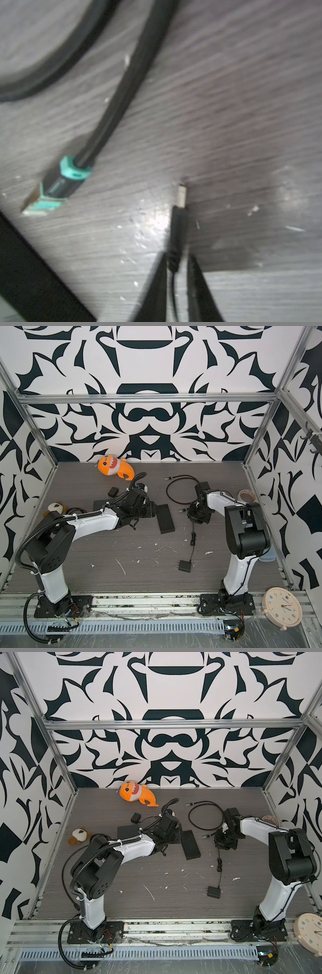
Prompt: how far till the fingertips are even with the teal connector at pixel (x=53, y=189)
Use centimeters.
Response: 0.6

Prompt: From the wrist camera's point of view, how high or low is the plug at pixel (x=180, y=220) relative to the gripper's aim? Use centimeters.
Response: up 3.1

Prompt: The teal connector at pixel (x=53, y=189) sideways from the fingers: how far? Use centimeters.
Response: left 5.6

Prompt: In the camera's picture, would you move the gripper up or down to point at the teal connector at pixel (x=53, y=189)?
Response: up

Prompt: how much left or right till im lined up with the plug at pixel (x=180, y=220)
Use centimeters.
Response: right 0.1

